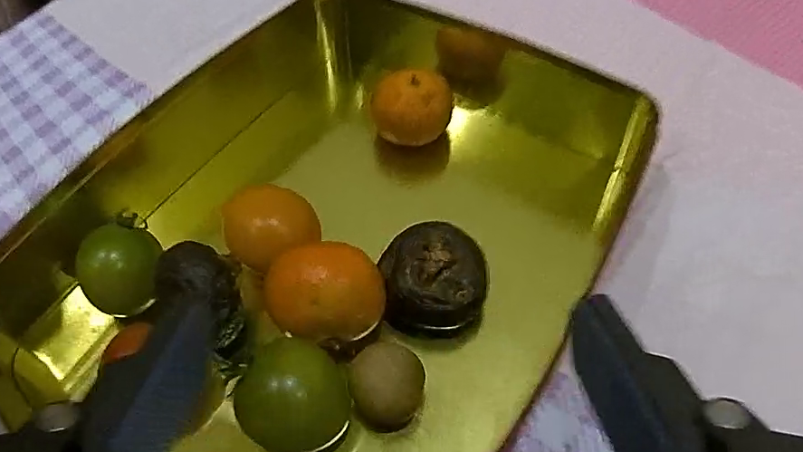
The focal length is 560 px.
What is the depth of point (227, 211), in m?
0.200
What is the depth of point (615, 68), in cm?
29.4
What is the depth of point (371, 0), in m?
0.263
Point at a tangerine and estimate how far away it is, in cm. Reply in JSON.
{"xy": [265, 221], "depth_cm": 19.3}
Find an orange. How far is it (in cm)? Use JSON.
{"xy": [320, 290], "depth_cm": 16.7}
